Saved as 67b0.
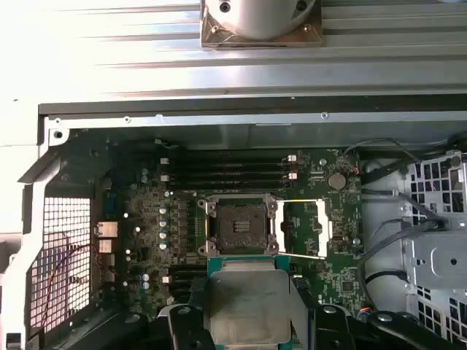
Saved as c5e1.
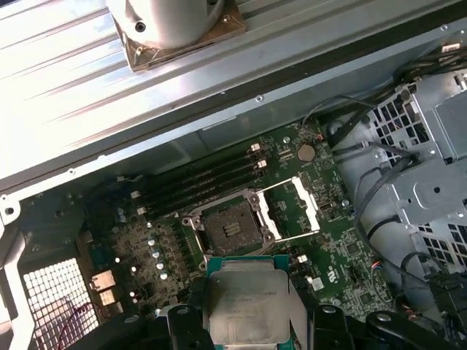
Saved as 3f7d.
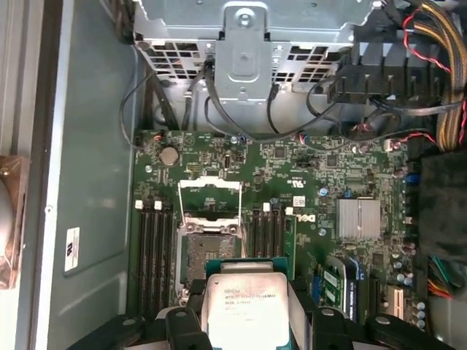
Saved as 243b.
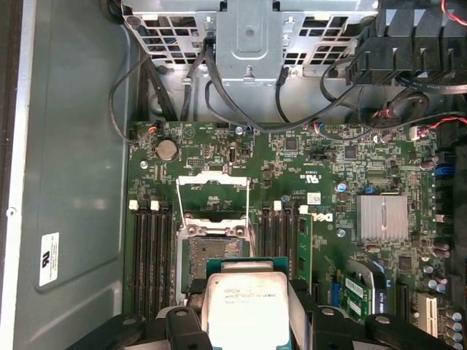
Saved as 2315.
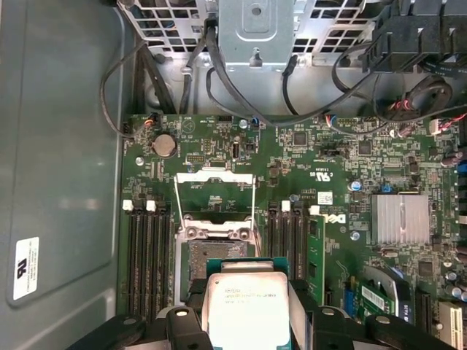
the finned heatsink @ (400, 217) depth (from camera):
0.24 m
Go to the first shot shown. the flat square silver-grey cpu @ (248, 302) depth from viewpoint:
0.15 m
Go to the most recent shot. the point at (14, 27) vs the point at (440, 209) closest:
the point at (14, 27)
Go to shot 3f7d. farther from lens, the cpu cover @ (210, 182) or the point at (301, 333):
the cpu cover @ (210, 182)
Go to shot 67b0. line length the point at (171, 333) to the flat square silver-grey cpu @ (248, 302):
0.07 m
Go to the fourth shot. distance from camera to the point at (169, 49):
0.27 m
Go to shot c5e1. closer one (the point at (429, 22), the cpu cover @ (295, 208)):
the point at (429, 22)
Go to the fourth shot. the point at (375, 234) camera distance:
0.27 m
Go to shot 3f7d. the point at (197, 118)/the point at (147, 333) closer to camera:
the point at (147, 333)
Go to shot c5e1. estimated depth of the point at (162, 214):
0.34 m
